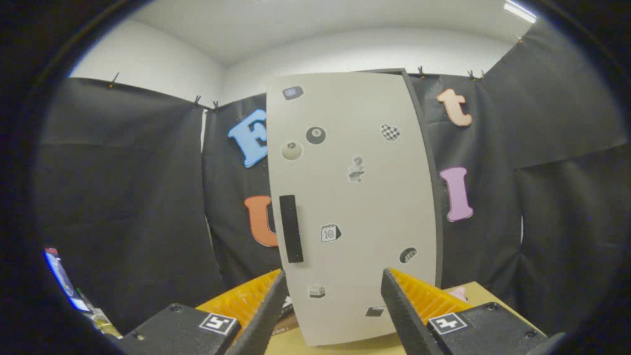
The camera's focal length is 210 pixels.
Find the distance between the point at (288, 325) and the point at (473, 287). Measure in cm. 90.5
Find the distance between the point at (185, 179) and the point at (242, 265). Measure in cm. 62.1
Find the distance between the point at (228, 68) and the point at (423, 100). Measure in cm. 184.9
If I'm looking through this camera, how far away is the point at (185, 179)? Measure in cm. 97.0
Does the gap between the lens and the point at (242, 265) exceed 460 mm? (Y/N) Y
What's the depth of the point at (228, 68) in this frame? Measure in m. 1.706
